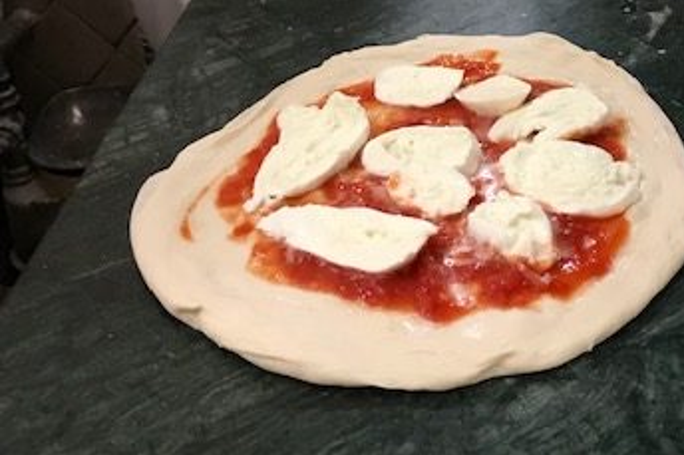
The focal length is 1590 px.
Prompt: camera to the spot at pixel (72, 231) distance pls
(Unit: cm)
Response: Close to 97.8cm.

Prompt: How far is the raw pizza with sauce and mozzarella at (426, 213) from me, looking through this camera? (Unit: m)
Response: Roughly 0.959m from the viewpoint.

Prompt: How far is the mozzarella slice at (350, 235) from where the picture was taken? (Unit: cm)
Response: 93.6cm or so.

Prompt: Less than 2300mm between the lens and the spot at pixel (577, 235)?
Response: Yes.

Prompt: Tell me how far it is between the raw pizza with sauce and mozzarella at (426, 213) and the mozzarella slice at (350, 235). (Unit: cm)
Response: Straight line: 5.1cm.

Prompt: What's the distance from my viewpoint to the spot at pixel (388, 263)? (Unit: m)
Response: Its depth is about 0.912m.

